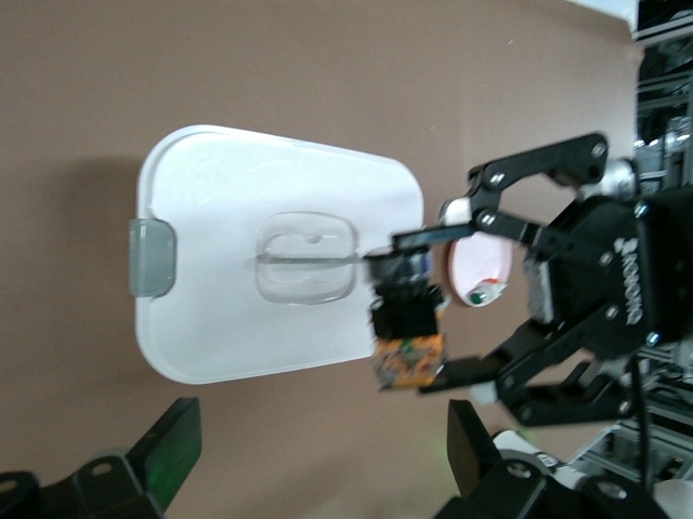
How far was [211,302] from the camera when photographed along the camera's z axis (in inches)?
15.00

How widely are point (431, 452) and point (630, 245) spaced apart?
712mm

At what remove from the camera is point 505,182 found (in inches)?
8.71

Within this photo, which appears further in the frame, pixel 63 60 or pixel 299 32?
pixel 299 32

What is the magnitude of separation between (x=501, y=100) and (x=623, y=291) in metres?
0.72

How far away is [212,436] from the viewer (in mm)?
556

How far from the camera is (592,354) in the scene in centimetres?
23.4

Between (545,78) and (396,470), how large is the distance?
875 mm

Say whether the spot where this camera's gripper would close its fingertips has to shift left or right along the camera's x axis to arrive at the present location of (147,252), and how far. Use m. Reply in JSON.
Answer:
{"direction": "left", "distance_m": 0.155}

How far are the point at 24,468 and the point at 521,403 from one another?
503 mm

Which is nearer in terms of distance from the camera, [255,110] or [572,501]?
[572,501]

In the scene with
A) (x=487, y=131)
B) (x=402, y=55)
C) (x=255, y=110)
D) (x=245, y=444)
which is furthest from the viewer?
(x=487, y=131)

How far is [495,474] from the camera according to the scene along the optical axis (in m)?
0.10

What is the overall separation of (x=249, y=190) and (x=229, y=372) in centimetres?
17.4

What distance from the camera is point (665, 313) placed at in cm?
22.1

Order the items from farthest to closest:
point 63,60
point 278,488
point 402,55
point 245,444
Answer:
1. point 402,55
2. point 278,488
3. point 245,444
4. point 63,60

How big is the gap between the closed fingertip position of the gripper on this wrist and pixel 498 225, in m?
0.14

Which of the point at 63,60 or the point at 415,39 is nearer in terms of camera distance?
the point at 63,60

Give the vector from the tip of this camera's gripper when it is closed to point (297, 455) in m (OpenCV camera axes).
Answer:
(-0.070, 0.230, 0.473)

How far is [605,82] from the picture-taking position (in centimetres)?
107.8

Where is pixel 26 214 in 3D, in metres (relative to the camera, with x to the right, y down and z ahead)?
(-0.325, -0.050, 0.418)

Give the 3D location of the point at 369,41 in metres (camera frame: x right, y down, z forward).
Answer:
(0.030, -0.340, 0.637)

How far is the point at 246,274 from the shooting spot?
1.304 feet

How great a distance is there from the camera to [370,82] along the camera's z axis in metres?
0.65

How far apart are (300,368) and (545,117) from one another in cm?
81.7

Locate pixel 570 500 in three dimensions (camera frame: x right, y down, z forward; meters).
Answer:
(0.053, 0.057, 0.100)

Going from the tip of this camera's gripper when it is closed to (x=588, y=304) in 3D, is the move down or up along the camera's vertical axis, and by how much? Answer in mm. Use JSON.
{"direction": "up", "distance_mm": 40}
